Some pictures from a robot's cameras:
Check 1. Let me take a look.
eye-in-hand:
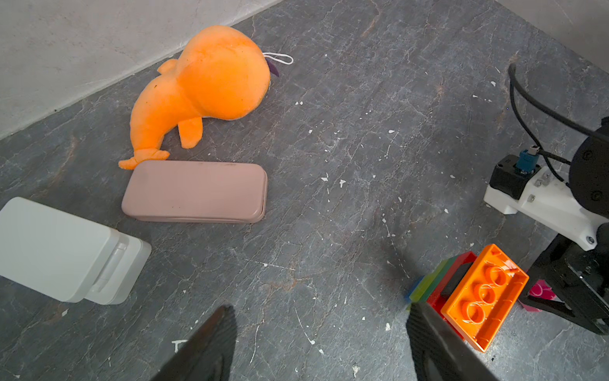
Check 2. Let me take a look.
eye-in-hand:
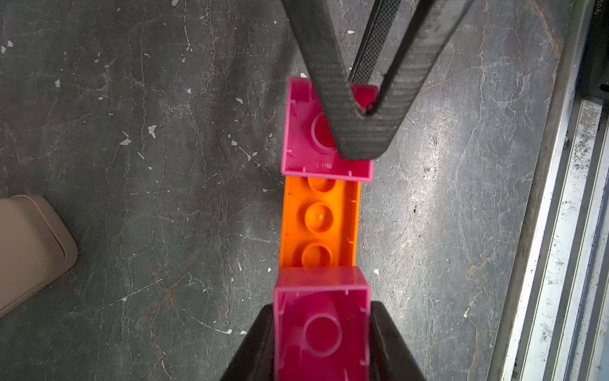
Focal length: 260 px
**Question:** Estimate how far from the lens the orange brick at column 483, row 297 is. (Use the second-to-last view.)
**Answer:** The camera is 0.183 m from the orange brick at column 483, row 297.

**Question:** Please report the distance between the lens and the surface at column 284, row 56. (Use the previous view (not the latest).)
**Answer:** About 0.438 m.

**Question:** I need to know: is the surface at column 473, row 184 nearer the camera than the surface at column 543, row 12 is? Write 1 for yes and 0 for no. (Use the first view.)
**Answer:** 1

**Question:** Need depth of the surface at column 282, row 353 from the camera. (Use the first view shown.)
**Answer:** The depth is 0.285 m.

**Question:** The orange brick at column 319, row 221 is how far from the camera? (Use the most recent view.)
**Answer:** The depth is 0.099 m.

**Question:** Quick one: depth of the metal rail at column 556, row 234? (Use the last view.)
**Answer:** That's 0.233 m.

